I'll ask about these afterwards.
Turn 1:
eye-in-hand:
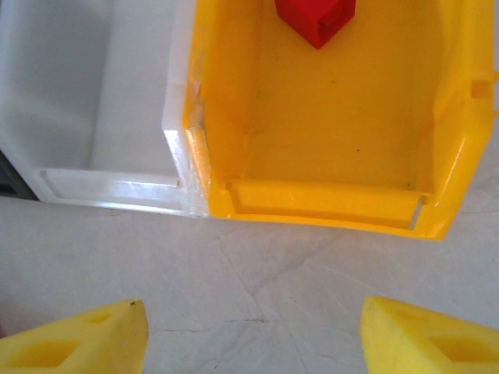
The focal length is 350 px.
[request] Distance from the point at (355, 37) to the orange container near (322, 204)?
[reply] Around 4.4 in
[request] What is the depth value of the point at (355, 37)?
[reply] Around 8.5 in
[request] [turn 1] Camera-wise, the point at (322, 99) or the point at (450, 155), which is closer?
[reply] The point at (450, 155)
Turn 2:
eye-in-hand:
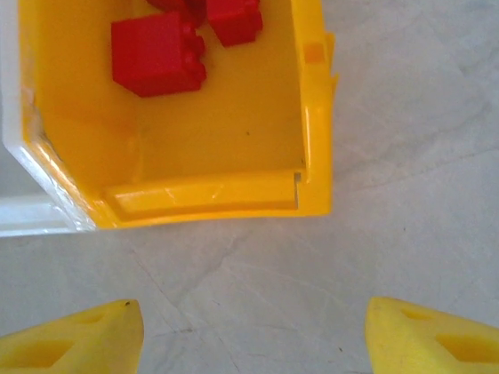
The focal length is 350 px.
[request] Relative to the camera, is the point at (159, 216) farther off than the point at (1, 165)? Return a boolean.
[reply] False
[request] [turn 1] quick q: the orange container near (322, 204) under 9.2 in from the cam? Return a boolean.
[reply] True
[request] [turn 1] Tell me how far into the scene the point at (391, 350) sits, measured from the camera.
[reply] Around 2.9 in
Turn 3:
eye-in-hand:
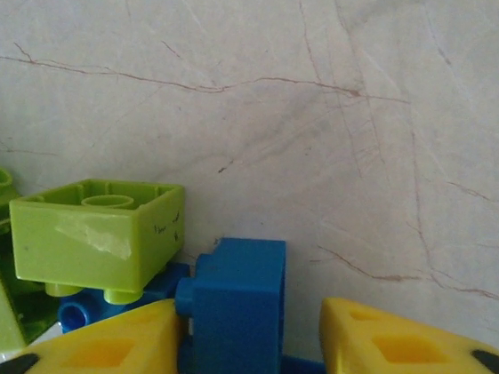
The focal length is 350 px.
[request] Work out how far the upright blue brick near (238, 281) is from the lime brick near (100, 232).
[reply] Around 1.3 in
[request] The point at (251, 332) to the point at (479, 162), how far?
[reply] Around 2.9 in
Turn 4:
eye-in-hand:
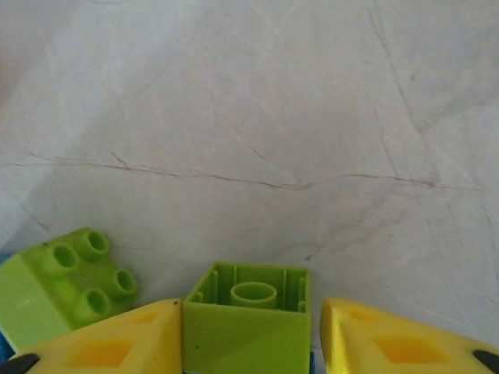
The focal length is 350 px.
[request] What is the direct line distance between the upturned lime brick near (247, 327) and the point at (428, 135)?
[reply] Around 2.9 in
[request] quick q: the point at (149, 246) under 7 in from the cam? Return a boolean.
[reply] True
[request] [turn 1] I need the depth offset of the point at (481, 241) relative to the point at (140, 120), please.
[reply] Around -2.4 in
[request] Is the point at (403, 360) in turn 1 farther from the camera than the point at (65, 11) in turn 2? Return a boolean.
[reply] False
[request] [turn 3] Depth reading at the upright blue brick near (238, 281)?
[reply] Around 3.0 in
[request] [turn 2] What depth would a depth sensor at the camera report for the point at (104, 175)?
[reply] Around 6.8 in
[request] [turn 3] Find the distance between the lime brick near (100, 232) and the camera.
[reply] Around 3.0 in
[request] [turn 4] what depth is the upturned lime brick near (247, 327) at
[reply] Around 3.3 in
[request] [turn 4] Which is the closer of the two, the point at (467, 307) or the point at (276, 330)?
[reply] The point at (276, 330)
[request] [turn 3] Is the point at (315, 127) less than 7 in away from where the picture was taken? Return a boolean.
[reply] True
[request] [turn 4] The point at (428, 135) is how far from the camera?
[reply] Around 4.0 in
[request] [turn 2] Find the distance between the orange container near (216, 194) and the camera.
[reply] Around 6.4 in
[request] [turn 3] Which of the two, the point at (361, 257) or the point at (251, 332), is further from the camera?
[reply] The point at (361, 257)
